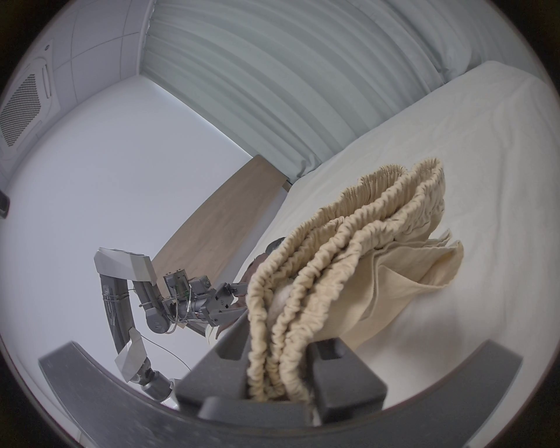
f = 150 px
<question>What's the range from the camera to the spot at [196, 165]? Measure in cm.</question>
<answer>About 111.4 cm from the camera.</answer>
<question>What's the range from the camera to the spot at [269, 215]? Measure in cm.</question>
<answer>About 126.2 cm from the camera.</answer>
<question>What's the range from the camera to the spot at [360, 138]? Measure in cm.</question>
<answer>About 88.0 cm from the camera.</answer>
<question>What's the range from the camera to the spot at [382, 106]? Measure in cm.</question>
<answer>About 69.4 cm from the camera.</answer>
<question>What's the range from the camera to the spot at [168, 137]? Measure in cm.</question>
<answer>About 103.3 cm from the camera.</answer>
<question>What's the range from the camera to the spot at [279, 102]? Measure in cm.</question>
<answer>About 97.7 cm from the camera.</answer>
